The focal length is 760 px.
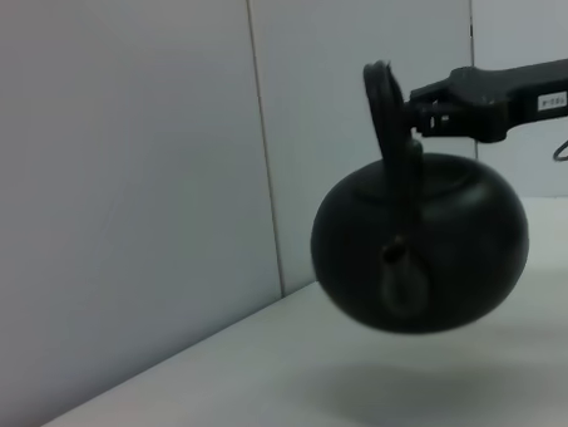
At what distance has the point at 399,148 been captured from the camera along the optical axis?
38.9 centimetres

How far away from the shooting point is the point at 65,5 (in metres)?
0.520

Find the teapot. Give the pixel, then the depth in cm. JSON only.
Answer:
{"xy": [424, 256], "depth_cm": 39.1}

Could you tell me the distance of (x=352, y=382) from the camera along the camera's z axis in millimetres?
516

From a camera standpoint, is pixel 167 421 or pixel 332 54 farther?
pixel 332 54

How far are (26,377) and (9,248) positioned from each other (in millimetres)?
89

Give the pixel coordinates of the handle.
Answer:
(379, 108)

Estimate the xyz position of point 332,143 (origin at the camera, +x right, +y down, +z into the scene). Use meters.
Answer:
(0.048, -0.068, 0.749)

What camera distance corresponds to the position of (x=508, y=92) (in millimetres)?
448

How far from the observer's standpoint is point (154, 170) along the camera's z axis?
0.585 meters

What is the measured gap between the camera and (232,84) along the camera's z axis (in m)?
0.641

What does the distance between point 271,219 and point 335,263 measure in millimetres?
272

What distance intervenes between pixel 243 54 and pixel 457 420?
1.155 ft

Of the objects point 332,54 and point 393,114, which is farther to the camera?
point 332,54

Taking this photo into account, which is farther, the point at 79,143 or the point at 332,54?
the point at 332,54

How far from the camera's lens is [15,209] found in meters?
0.503

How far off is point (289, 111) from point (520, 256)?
1.080ft

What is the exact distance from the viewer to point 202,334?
635mm

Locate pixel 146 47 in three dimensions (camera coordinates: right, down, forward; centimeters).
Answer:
(-10.1, -12.2, 57.1)
